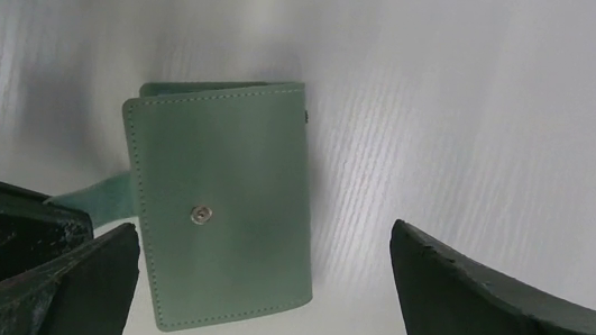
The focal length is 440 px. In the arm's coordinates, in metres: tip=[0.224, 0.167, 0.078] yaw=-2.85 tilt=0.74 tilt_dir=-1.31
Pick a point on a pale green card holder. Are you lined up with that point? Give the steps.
Pale green card holder: pixel (216, 186)
Where the gripper would land, going straight down: (263, 204)
Error right in the picture ≈ -0.020 m
Error up in the picture ≈ 0.008 m
Picture right, in the arm's axes = (cos(yaw), sin(yaw)) = (cos(-2.85), sin(-2.85)) = (-0.958, -0.287)
Picture up, in the arm's axes = (-sin(yaw), cos(yaw)) = (0.287, -0.958)
Move = error right · picture right + error up · picture up = -0.020 · (-0.958, -0.287) + 0.008 · (0.287, -0.958) = (0.021, -0.002) m
Goal = tip + move = (0.224, 0.167) + (0.021, -0.002) = (0.245, 0.165) m
Length of the move = √(0.021² + (-0.002)²) = 0.021 m
Lined up (within 0.02 m)? 0.021 ≥ 0.02, so no
